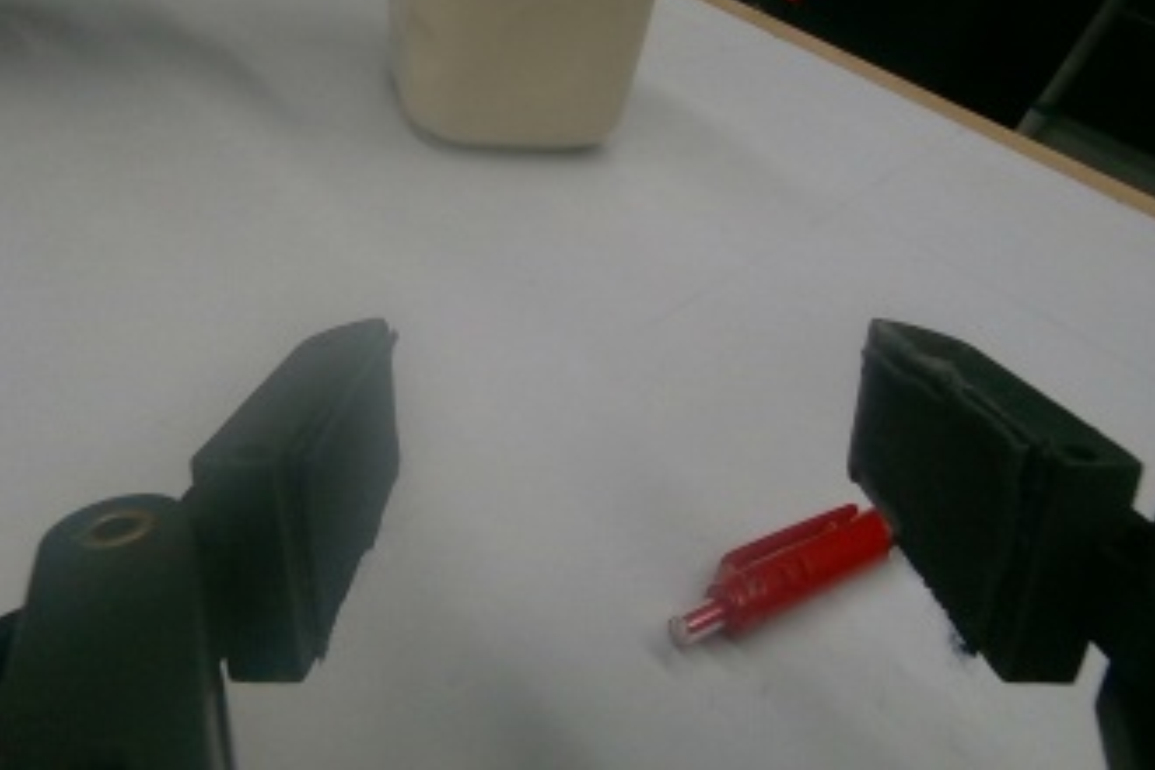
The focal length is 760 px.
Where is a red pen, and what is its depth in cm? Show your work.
Pixel: (785, 568)
Endpoints: (758, 541), (791, 603)
Apparent span = sqrt((791 - 758)^2 + (603 - 541)^2) = 70 px
Actual span: about 1.4 cm
Distance = focal length * actual span / apparent span = 760 * 1.4 / 70 = 15.2 cm
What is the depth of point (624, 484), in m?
0.173
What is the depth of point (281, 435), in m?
0.071
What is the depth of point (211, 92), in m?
0.266
